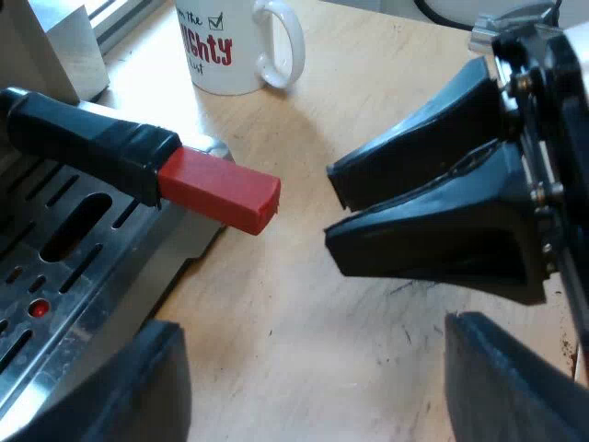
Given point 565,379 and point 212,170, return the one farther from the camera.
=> point 212,170
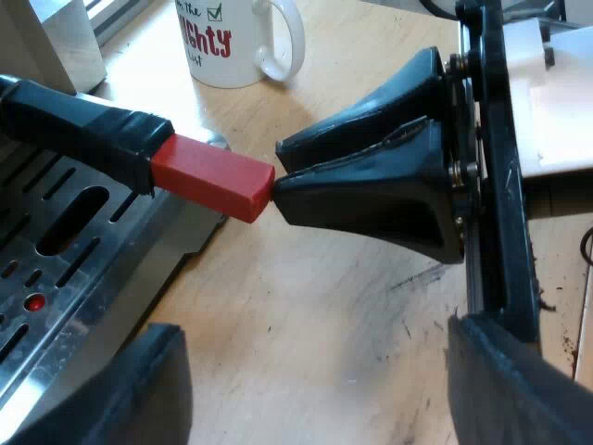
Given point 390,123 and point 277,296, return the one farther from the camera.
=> point 277,296
